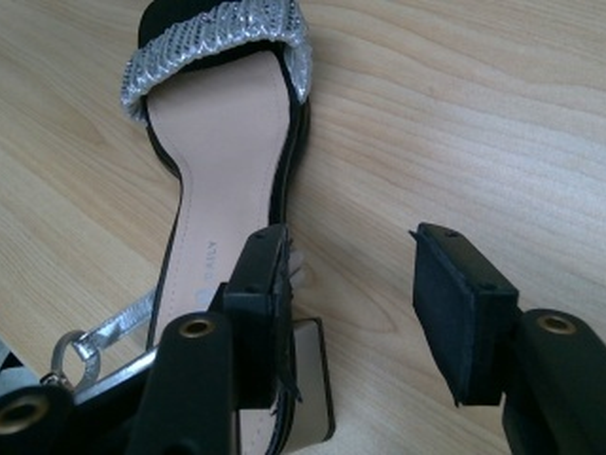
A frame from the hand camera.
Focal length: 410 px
I'm wondering how far the beige insole at pixel (220,122) is from pixel (540,245). Answer in cm. Answer in JSON.
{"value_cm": 15.1}
Range to the beige insole at pixel (220,122)? Answer in cm. Answer in JSON.
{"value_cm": 20.1}
For this image, is pixel (561,158) less than 30 cm away from the camera? Answer in JSON.
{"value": true}
How far do you reckon pixel (305,429) is from pixel (570,42)? Answer in cm. Answer in JSON.
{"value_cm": 19.6}
Say how far pixel (381,148) is from pixel (553,86). Answer in cm. Answer in JSON.
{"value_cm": 7.7}
What depth does the camera see pixel (570,42) at? Answer in cm. Answer in JSON.
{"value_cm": 17.3}
what depth is pixel (305,429) at
Answer in cm. Answer in JSON.
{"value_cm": 15.7}
How far is pixel (19,167) from where the picture was taken? Answer in cm. Answer in JSON.
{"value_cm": 26.0}
